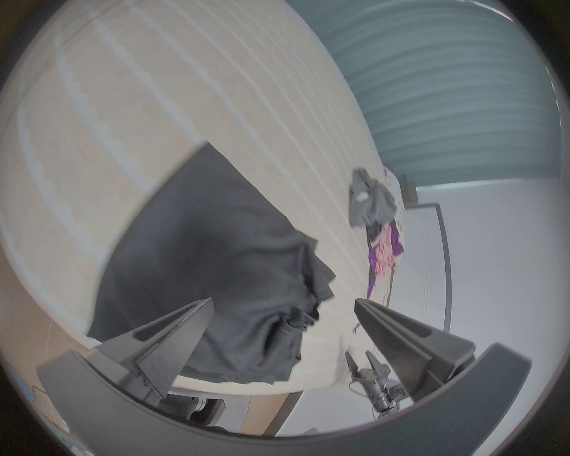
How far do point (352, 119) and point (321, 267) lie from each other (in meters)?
0.74

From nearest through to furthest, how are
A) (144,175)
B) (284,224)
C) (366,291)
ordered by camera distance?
(144,175) < (284,224) < (366,291)

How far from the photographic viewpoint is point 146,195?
113 mm

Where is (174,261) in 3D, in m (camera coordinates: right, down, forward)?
(-0.097, 0.030, 0.118)

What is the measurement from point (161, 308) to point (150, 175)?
12.3 centimetres

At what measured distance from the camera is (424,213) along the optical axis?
3.573 ft

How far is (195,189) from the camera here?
138mm

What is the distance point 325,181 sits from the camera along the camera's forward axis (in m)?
0.34

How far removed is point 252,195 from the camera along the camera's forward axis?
7.38 inches

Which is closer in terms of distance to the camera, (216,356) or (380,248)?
(216,356)

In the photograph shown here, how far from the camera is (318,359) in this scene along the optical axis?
0.30m

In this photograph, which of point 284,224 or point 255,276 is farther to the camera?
point 284,224

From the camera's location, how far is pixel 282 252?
8.38 inches

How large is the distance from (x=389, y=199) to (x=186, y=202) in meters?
0.52

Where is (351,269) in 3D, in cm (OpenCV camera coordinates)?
(20.3, 12.4, 43.0)

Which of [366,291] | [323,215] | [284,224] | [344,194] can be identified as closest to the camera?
[284,224]

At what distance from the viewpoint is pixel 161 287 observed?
10.7cm

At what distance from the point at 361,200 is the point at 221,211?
16.15 inches

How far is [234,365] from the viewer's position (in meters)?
0.14

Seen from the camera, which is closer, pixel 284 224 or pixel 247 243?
pixel 247 243

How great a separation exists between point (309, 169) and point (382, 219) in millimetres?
334

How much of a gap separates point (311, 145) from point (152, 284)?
0.35 meters

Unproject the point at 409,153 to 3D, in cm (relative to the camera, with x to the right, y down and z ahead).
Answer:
(122.1, -72.3, 114.5)
